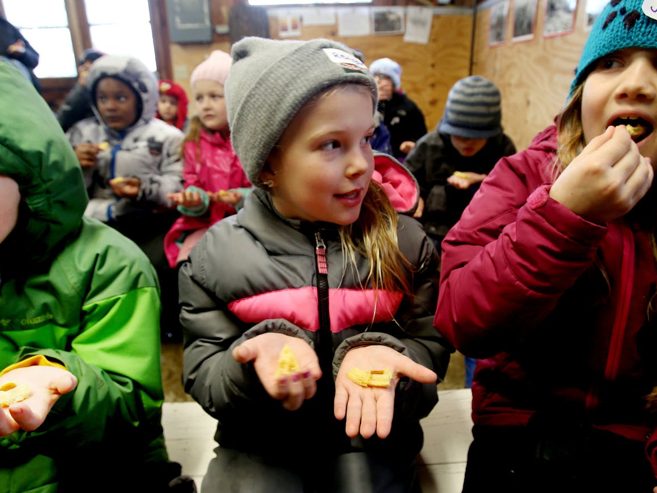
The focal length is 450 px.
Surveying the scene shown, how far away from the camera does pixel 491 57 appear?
3527 mm

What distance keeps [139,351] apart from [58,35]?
481 centimetres

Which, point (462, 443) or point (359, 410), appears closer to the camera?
point (359, 410)

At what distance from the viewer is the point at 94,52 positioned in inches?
115

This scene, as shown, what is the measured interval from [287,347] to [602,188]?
0.49 metres

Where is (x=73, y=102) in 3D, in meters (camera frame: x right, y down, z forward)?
(-1.41, -0.79, 2.46)

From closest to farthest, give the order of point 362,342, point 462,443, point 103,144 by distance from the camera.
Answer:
point 362,342
point 462,443
point 103,144

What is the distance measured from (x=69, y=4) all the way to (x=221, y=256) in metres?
4.69

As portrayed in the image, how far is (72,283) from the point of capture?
2.76 ft

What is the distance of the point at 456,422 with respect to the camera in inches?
46.0

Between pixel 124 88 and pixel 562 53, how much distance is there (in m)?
2.20

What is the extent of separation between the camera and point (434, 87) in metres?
4.22

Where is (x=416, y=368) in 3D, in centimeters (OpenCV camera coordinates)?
(13, 18, 68)

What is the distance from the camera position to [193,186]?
1.90 metres

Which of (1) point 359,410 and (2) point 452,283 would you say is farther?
(2) point 452,283

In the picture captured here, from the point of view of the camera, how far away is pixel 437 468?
41.1 inches

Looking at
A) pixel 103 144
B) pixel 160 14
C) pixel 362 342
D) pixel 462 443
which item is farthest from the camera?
pixel 160 14

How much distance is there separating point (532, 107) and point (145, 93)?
2.24m

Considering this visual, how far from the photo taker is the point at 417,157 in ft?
7.23

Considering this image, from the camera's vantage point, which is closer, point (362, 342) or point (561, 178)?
point (561, 178)

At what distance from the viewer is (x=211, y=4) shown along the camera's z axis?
13.3 ft

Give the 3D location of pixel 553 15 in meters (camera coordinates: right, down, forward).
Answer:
(1.21, -1.24, 2.44)

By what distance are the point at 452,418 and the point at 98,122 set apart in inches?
80.9
